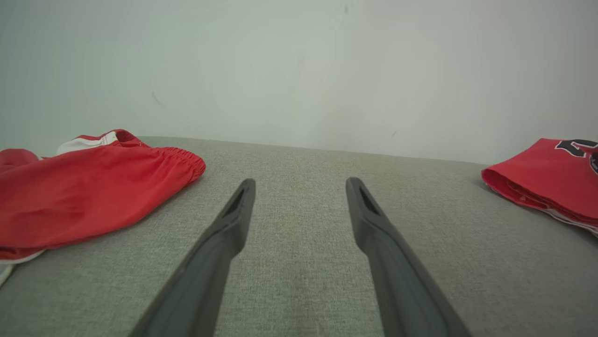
Depth to pixel column 346, row 323, please. Answer in cm. Just the number.
14.3
Estimate how far from the lens pixel column 273, row 193 is. Answer in cm. Just the number.
25.1
Depth estimate for pixel column 406, row 39, please. Answer in cm. Just the number.
47.7
What distance is there between pixel column 73, row 25 and pixel column 406, row 39, in cm? Just the number.
68.0
In this photo, does pixel column 60, row 81 lie less than 110 centimetres from the point the shot was taken from?
yes
Depth to pixel column 144, row 18, please. Answer in cm. Just the number.
43.6
what's the real distance pixel column 273, row 193 to pixel column 346, row 323
Answer in cm. Just the number.
14.0
What distance separates pixel column 515, row 247 from the camera, in cm? Just the number.
21.5
